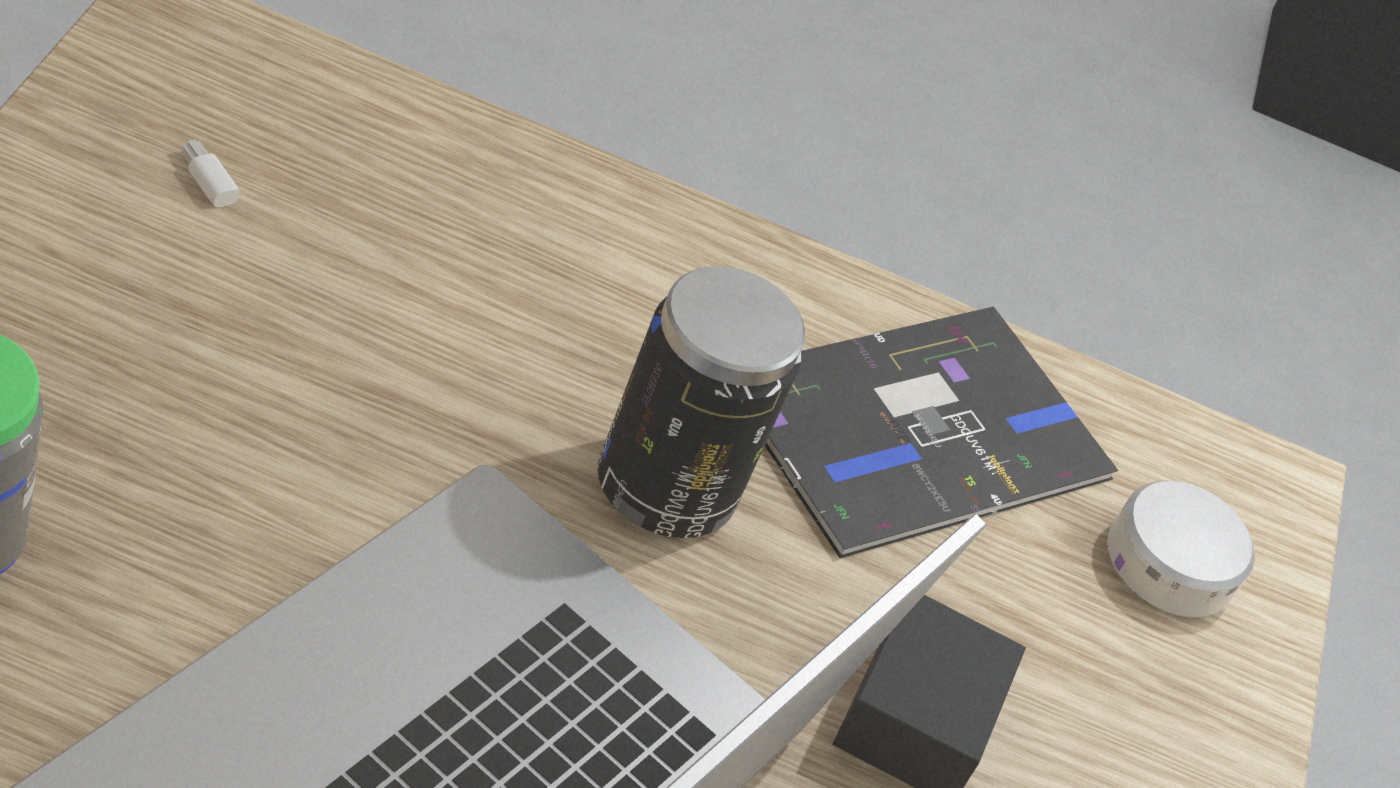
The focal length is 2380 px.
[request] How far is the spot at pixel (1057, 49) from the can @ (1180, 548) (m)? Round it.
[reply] Around 1.5m.
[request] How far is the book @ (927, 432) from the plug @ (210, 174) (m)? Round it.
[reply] Around 0.5m.
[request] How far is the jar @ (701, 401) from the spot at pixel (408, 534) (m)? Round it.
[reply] Around 0.2m.
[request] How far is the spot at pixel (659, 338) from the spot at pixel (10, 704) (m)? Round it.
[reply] Around 0.4m.
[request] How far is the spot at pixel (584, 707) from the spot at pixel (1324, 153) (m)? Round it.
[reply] Around 1.9m.
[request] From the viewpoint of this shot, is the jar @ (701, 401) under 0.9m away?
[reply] No
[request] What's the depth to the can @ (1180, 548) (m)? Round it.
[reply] Somewhere near 1.4m.
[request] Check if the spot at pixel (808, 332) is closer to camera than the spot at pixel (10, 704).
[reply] No
